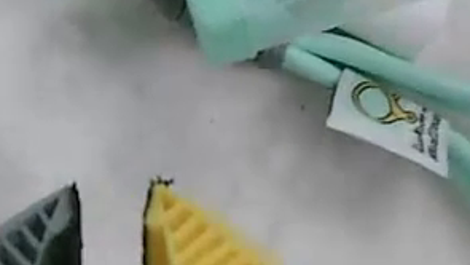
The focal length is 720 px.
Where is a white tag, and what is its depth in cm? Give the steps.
Position in the image: (387, 125)
Endpoints: (333, 95), (447, 145)
Apparent span = sqrt((447 - 333)**2 + (145 - 95)**2) = 124 px
Physical span ~ 3.1 cm
Distance = focal length * physical span / apparent span = 720 * 3.1 / 124 = 18.0 cm
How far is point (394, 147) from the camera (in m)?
0.17
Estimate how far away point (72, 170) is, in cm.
19.8
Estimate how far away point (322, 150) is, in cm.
19.0
